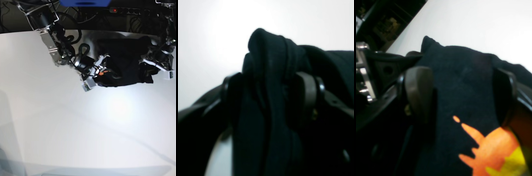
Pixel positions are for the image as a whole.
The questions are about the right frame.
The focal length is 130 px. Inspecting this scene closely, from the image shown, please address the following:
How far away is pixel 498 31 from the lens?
182 mm

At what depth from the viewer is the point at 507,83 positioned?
0.08 metres

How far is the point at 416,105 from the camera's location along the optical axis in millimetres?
86

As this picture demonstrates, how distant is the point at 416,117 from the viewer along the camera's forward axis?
0.09 meters

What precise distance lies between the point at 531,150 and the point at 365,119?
0.09 m

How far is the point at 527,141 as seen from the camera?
6.9cm

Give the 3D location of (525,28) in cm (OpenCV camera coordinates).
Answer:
(10.0, -7.4, 15.3)

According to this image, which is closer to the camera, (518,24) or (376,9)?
(518,24)

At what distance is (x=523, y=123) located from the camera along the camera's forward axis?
7.0 centimetres

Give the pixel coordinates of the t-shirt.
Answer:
(462, 73)

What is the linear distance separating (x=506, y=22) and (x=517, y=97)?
0.15 m

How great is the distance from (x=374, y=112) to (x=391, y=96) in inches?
0.60

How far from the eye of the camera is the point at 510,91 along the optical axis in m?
0.08

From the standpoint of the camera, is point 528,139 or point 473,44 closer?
point 528,139

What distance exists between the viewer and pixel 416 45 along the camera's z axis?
1.176 ft

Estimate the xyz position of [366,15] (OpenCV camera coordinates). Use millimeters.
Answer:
(-341, -321, 641)

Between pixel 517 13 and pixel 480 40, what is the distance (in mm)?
61

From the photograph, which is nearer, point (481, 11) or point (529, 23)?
point (529, 23)
